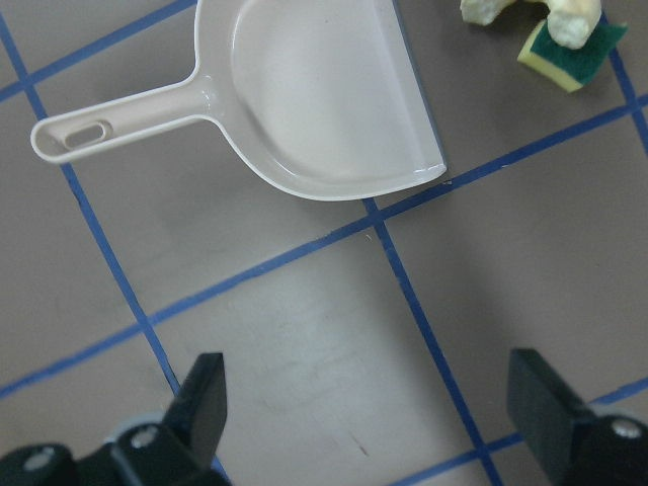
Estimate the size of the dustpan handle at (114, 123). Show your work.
Actual size ≈ 12.6 cm
Edge pixels: (33, 146), (208, 98)
Size in pixels = √((208 - 33)² + (146 - 98)²) = 181 px
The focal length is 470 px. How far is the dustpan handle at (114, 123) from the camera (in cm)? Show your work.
Depth = focal length × actual size / size in pixels = 470 × 12.6 / 181 = 32.7 cm
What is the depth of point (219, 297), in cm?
44.0
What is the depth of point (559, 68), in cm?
38.0
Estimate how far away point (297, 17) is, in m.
0.405
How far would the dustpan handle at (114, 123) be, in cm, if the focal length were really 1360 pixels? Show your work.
Depth = focal length × actual size / size in pixels = 1360 × 12.6 / 181 = 94.7 cm
